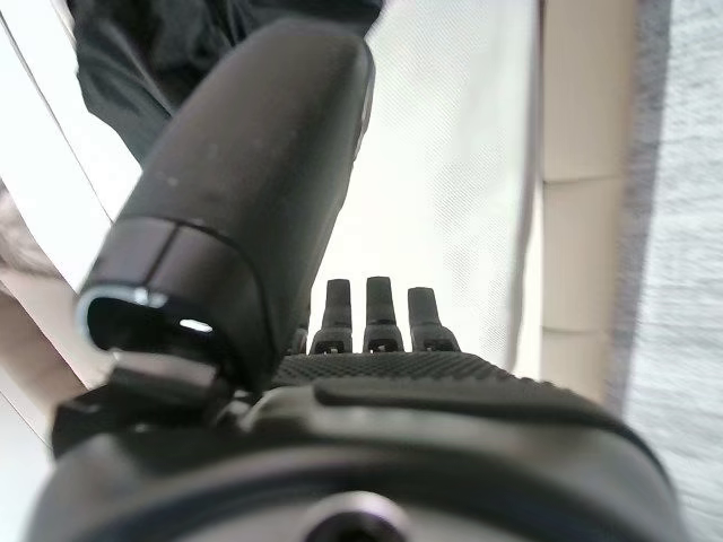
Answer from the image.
point x=349, y=25 distance to camera: 12.0 inches
